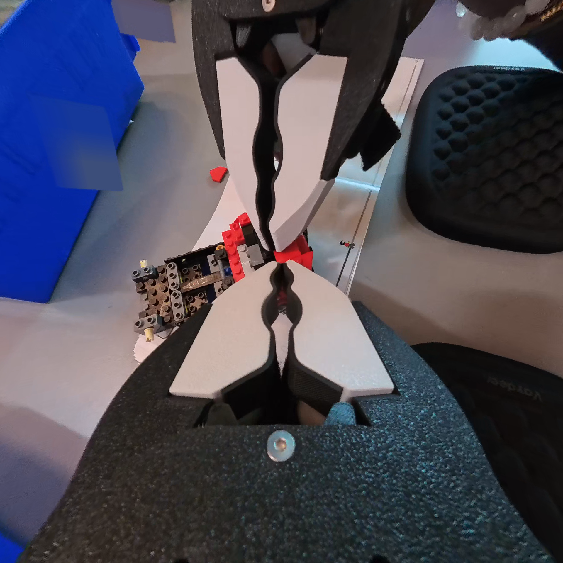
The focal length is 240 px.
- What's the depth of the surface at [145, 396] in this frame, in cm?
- The depth is 6 cm.
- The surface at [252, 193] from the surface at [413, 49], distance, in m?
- About 0.30 m.
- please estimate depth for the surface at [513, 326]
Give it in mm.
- Estimated at 150 mm.
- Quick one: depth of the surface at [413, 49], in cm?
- That's 26 cm.
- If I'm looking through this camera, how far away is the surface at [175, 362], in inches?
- 3 in from the camera.
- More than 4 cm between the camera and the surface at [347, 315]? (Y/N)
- Y
